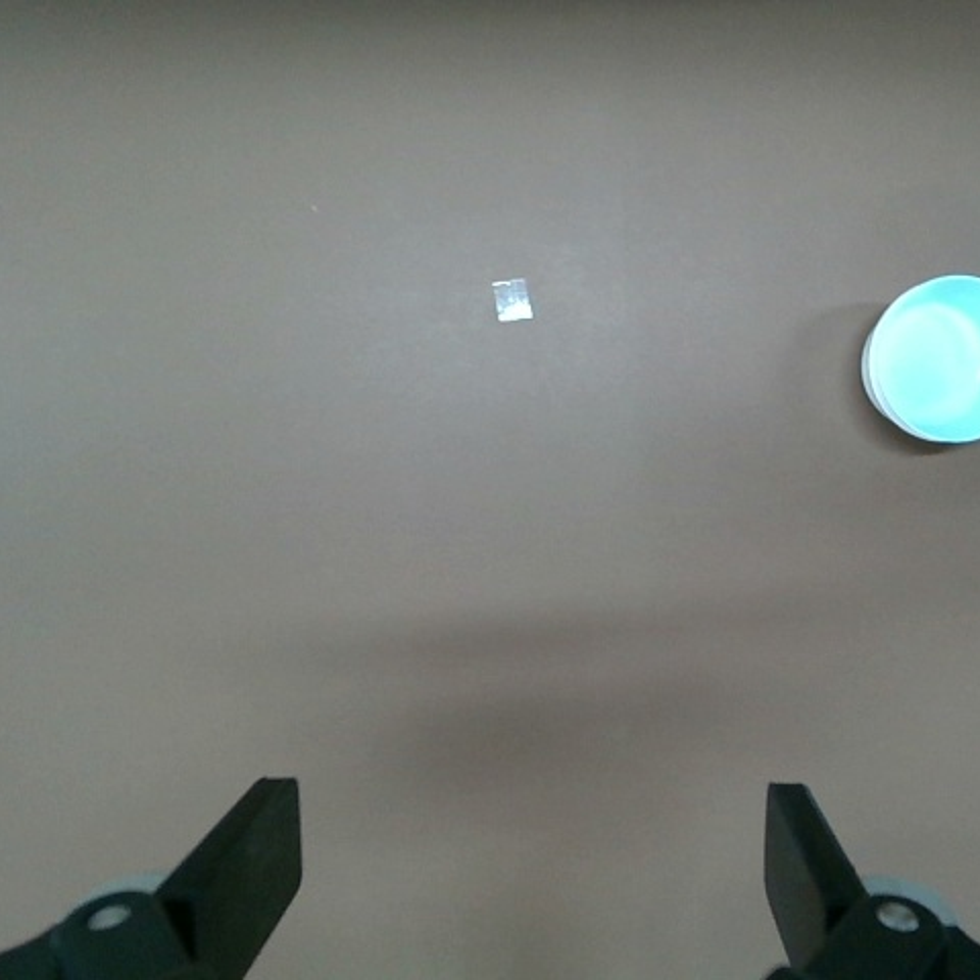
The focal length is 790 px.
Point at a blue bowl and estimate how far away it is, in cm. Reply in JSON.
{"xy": [950, 358], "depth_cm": 61.3}
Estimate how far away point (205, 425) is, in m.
0.600
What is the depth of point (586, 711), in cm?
63.2
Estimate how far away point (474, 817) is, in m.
0.636
